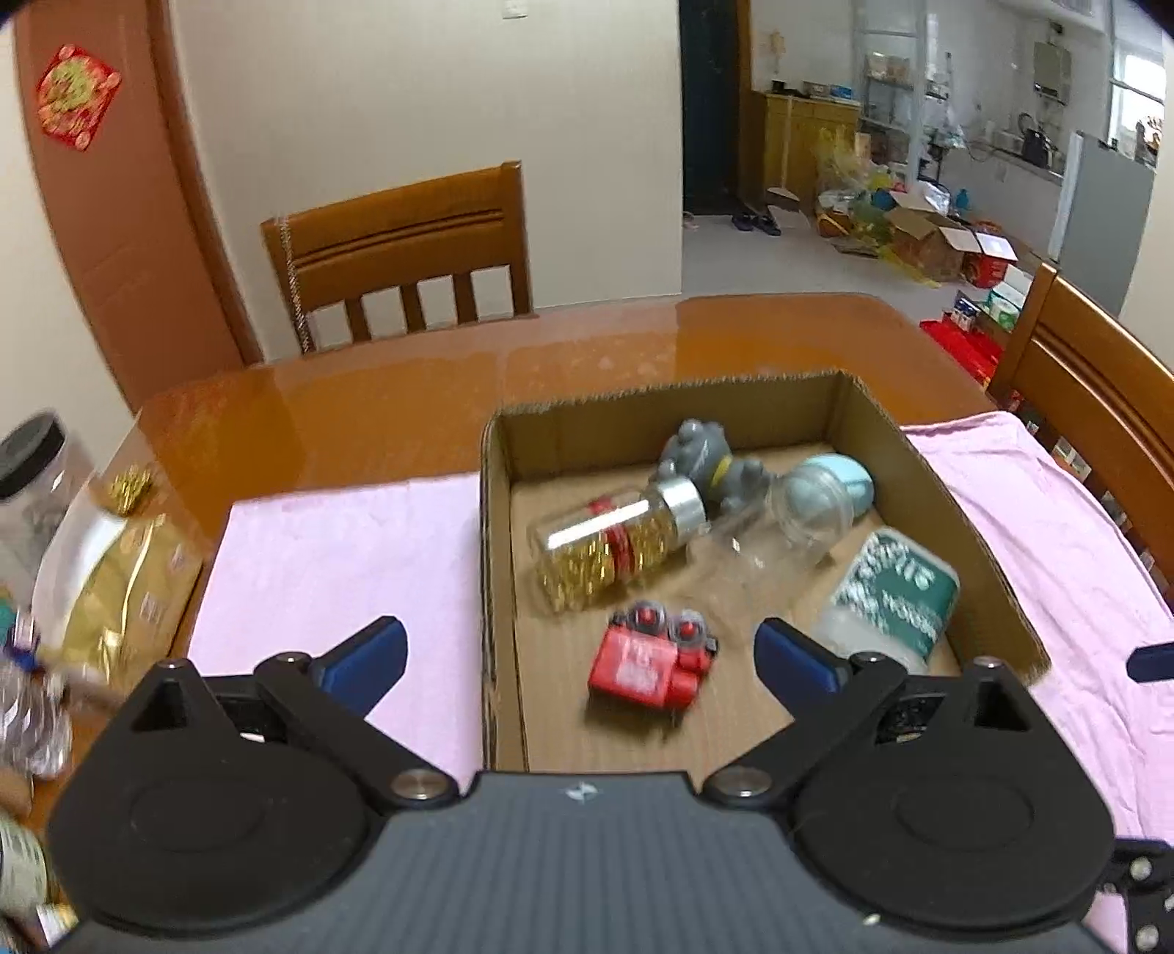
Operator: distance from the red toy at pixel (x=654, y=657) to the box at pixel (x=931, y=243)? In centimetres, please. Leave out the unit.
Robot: 313.6
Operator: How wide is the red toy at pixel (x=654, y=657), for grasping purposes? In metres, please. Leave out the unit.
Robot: 0.050
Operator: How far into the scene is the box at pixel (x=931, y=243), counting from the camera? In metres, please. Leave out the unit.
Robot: 2.293
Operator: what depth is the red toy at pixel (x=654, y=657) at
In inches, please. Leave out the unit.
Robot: 9.3
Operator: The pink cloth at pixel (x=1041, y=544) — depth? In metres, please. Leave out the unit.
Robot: 0.300
